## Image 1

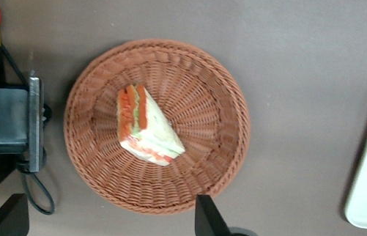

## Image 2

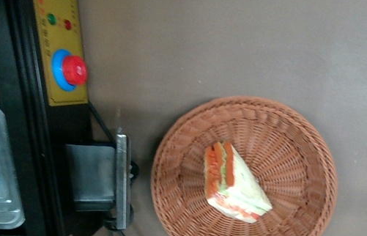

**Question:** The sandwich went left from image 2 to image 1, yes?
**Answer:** yes

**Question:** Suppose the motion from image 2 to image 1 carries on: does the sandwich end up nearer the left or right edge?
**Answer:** left

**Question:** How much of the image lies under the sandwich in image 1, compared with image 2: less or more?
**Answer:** more

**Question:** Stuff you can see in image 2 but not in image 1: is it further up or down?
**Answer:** up

